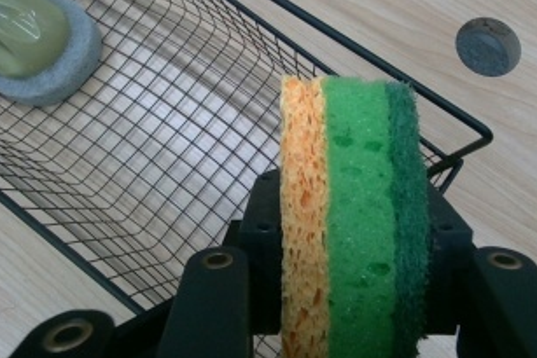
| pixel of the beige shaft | Not found |
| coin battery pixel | Can't see any coin battery |
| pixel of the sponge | (357, 166) |
